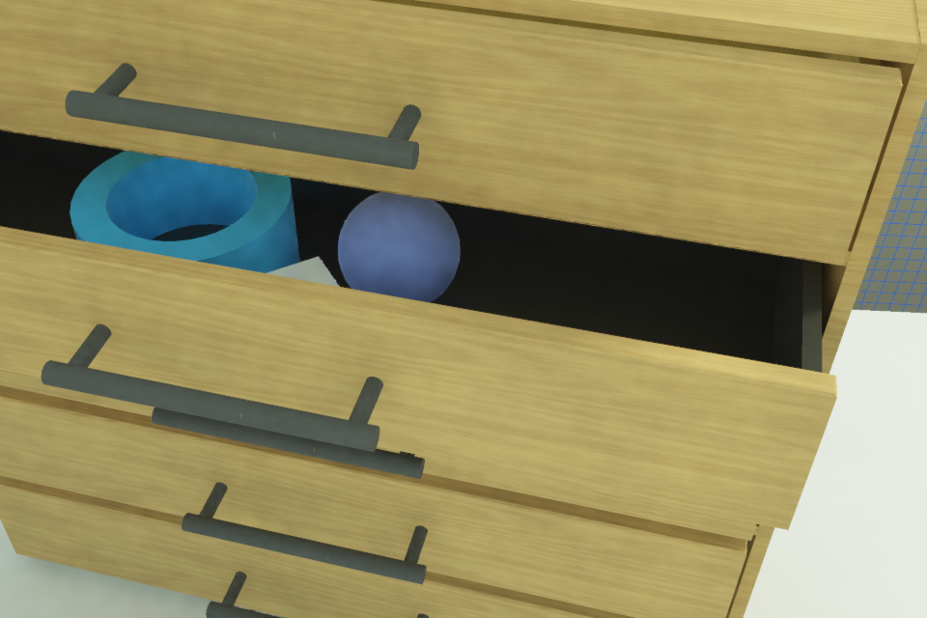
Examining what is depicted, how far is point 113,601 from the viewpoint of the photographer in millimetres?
759

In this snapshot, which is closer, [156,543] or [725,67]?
[725,67]

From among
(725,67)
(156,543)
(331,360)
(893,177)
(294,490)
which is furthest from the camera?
(156,543)

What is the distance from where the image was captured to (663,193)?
0.43 m

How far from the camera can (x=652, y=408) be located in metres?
0.42

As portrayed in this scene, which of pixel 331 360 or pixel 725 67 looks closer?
pixel 725 67

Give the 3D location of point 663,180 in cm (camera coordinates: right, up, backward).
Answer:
(8.1, 5.2, -42.8)

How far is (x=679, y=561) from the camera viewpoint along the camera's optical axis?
0.59 meters

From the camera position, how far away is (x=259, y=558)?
69.7 cm

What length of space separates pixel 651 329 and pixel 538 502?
0.407 feet

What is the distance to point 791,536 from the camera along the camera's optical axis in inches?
31.83

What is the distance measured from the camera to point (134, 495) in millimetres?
684

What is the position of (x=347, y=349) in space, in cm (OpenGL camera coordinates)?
(-4.9, -1.7, -44.4)

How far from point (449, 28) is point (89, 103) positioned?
0.15 meters

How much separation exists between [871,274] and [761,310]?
826 millimetres

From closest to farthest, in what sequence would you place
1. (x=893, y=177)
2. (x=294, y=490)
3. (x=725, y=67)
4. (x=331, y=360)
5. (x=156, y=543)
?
(x=725, y=67) < (x=893, y=177) < (x=331, y=360) < (x=294, y=490) < (x=156, y=543)

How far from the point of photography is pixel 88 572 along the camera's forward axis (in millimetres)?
777

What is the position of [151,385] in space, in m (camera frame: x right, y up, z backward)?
(-0.132, -0.032, -0.444)

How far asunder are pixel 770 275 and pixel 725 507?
0.16m

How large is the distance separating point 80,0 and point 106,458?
32.1 centimetres

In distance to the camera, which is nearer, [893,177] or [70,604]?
[893,177]

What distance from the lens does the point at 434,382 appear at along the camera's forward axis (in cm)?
44.5

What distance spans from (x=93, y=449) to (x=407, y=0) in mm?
336
